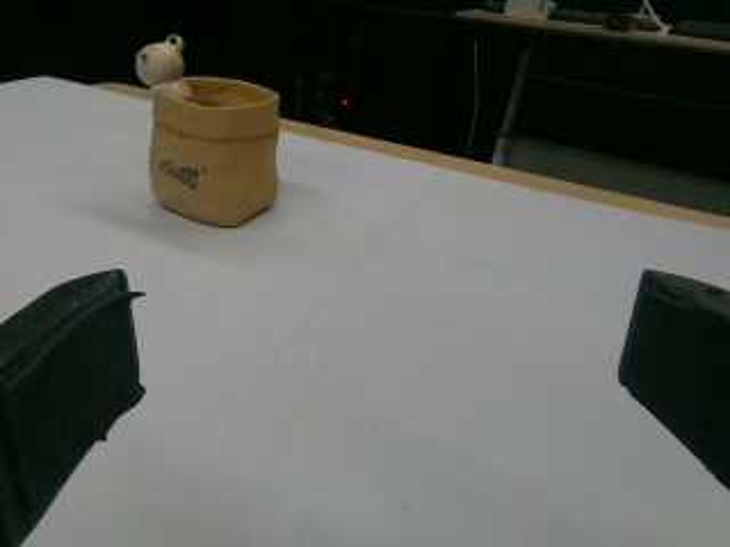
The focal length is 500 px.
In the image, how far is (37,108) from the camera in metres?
0.477

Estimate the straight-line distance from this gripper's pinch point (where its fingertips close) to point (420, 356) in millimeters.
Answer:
124

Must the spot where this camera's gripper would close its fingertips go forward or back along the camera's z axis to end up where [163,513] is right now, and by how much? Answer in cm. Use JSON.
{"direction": "forward", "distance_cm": 4.0}

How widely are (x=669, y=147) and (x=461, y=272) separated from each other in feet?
5.081

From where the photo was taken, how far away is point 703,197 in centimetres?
154.0

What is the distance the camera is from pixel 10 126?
1.408 ft

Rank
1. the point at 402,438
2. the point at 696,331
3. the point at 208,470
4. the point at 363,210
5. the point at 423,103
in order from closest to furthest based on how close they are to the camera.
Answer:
the point at 696,331, the point at 208,470, the point at 402,438, the point at 363,210, the point at 423,103

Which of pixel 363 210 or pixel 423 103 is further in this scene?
pixel 423 103

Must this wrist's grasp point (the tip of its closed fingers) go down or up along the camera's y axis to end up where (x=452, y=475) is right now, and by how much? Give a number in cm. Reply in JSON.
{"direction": "down", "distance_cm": 6.6}

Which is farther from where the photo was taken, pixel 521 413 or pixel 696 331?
pixel 521 413

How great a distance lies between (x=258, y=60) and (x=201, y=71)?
7.05 inches

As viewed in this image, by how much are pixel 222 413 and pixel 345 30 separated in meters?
2.094

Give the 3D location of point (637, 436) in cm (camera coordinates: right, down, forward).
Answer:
(10.9, 6.6, 20.5)

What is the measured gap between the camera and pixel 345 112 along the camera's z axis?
2118 mm

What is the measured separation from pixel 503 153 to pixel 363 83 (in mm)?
731

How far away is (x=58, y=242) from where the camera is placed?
277 mm

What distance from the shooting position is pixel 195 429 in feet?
0.594

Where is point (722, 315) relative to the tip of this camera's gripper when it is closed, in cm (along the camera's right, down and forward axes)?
(4.9, 0.0, -3.9)

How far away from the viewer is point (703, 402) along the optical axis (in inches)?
3.05

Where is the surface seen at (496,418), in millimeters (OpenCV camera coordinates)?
(53, 59, 204)

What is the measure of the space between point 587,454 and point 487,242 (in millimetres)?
166

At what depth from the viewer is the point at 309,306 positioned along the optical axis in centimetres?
25.3

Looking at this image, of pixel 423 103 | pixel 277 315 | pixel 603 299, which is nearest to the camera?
pixel 277 315

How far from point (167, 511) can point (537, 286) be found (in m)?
0.225

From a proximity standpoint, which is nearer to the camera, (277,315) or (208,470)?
(208,470)

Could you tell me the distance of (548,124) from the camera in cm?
163.7

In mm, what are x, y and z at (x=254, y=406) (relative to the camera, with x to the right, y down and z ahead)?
(-44, 53, 193)
